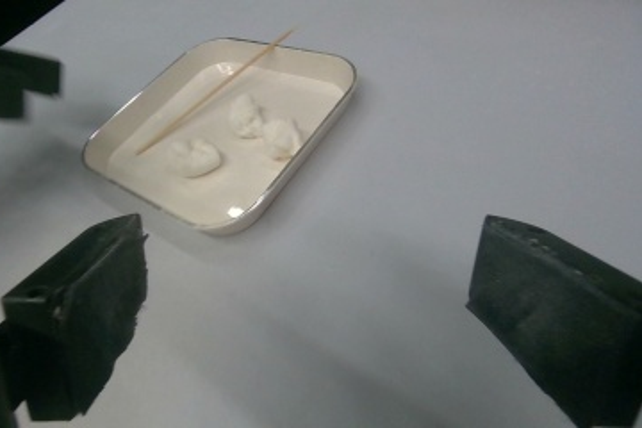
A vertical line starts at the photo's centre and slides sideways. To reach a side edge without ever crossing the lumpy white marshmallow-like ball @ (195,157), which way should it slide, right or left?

Right.

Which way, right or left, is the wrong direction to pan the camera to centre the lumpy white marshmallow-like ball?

Right.

